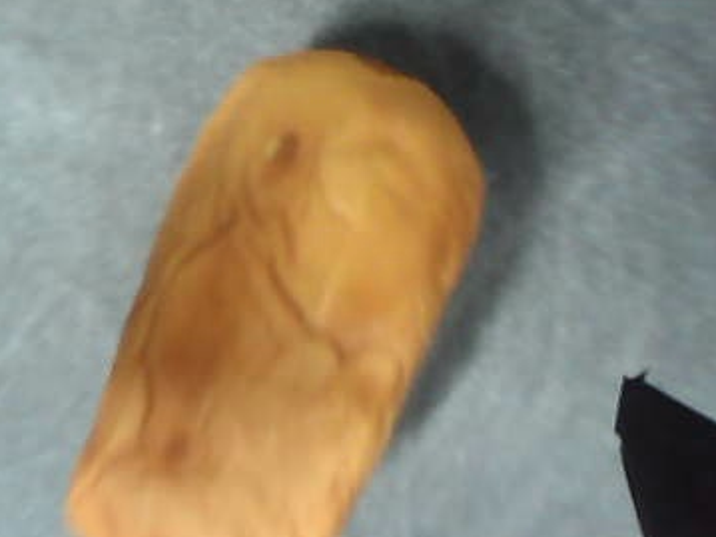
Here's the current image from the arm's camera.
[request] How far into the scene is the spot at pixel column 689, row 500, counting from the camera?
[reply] Roughly 4.2 inches
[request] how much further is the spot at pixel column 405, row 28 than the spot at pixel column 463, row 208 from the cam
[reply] Roughly 1.1 inches
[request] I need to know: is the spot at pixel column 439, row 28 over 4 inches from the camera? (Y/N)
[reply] Y
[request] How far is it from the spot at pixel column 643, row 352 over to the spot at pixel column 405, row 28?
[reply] Roughly 2.9 inches
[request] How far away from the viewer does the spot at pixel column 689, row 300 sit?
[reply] Roughly 6.6 inches
